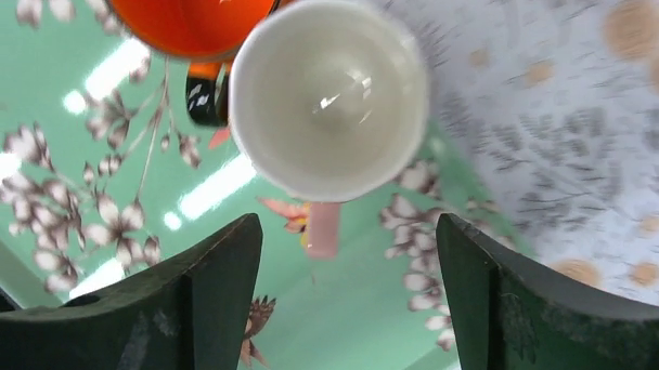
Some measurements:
(1) Quick one: depth of the mug near [328, 80]? Measure in m. Leave out the unit.
Solution: 0.208
(2) What lateral offset separates the mug near [328, 80] from the gripper's fingertips? Measure in m.
Solution: left: 0.009
